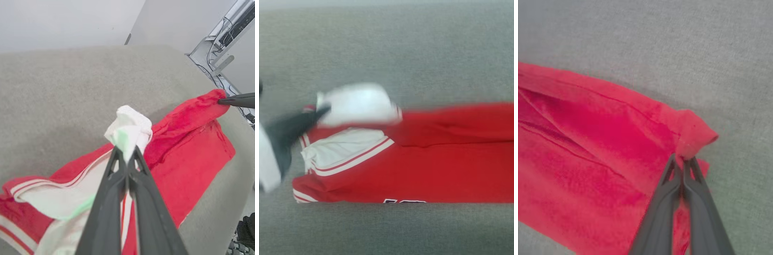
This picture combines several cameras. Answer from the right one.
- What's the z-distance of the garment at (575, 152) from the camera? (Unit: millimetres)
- 183 millimetres or so.
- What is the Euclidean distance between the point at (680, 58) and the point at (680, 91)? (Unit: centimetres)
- Around 4.1 centimetres.
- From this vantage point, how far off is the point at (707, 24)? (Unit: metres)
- The point at (707, 24) sits about 0.194 metres away.
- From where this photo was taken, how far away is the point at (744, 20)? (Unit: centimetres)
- It's 18.5 centimetres away.
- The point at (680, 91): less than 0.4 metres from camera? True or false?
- true
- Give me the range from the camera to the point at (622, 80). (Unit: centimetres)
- It's roughly 20.1 centimetres from the lens.
